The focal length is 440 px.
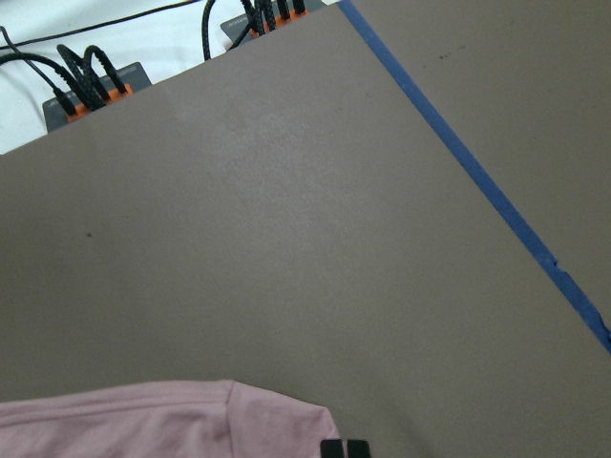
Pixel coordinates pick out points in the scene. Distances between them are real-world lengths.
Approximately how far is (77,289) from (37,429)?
70mm

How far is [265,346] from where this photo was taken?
230mm

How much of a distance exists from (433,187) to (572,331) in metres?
0.106

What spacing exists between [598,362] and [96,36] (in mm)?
482

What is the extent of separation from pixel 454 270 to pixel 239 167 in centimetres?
13.9

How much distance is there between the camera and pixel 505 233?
0.251m

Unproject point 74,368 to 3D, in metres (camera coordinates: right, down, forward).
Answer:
(-0.119, 0.073, 0.226)

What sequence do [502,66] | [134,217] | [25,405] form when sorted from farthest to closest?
[502,66]
[134,217]
[25,405]

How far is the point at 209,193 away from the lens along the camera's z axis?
0.859ft

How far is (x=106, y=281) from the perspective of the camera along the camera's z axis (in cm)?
24.3

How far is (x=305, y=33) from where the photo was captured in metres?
0.305

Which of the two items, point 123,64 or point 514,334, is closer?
point 514,334

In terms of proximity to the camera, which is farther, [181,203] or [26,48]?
[26,48]

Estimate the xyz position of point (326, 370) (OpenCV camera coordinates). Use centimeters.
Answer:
(1.0, 7.3, 22.5)

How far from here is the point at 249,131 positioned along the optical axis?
27.7 cm

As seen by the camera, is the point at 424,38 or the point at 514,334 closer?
the point at 514,334

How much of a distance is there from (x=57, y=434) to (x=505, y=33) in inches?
14.19

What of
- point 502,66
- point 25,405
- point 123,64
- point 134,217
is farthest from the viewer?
point 123,64

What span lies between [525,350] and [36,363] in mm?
253

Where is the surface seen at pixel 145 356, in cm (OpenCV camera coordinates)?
(-8.3, 6.7, 22.8)

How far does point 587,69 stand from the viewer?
29.2 cm

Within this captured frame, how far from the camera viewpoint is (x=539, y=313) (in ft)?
0.770

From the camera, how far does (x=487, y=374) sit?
22.4 centimetres
